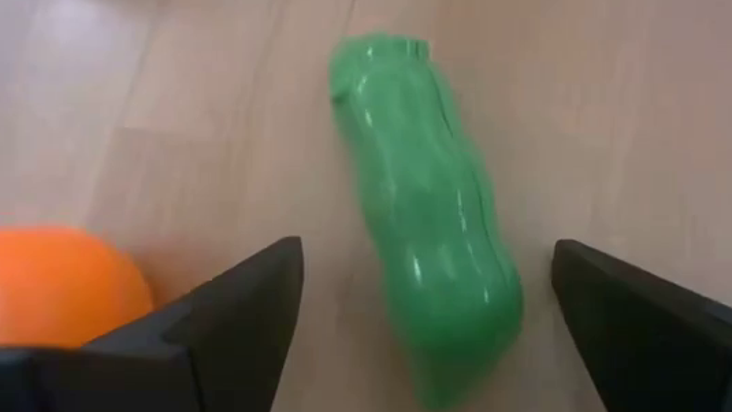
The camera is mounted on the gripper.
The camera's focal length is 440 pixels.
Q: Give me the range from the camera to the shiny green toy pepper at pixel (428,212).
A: 9.1 cm
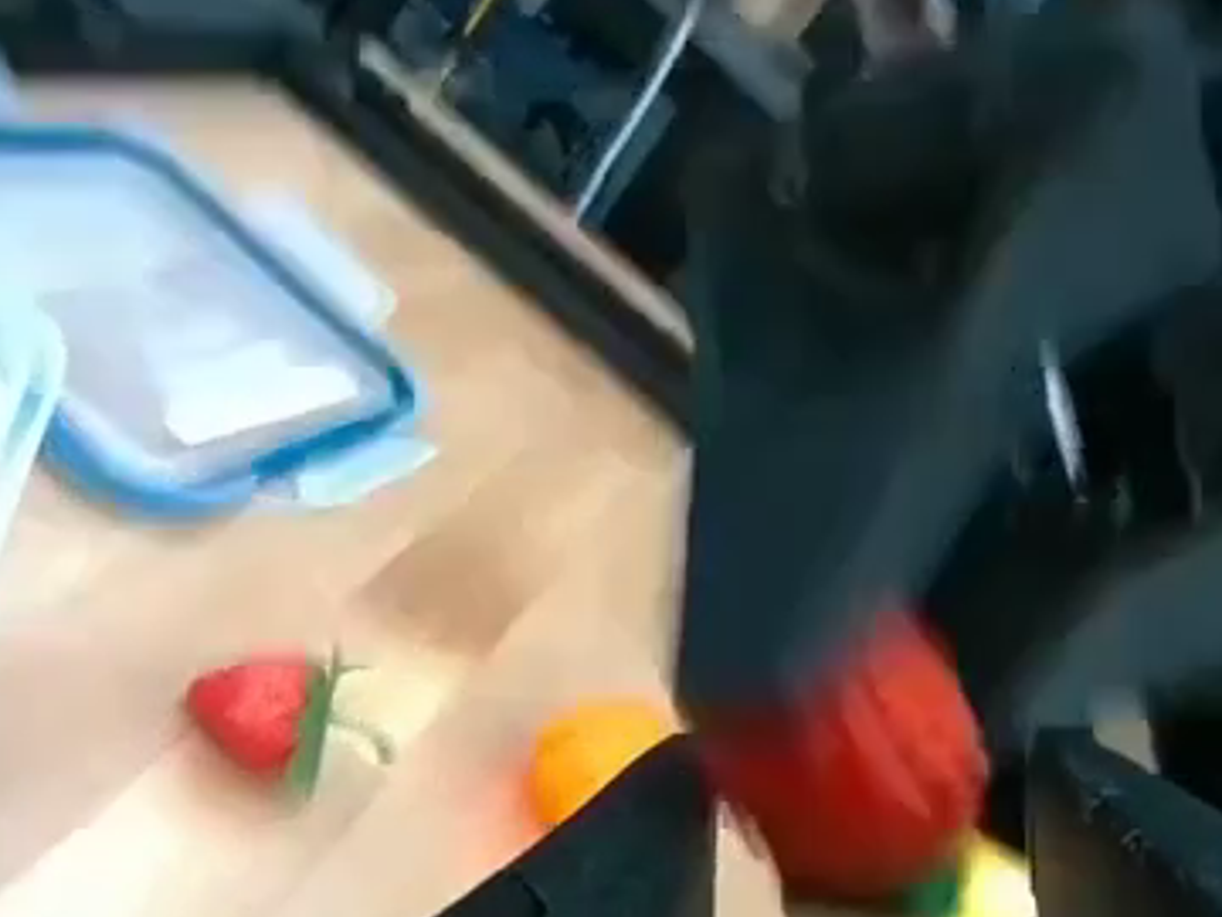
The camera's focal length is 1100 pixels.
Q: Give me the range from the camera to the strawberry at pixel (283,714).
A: 28.3 cm
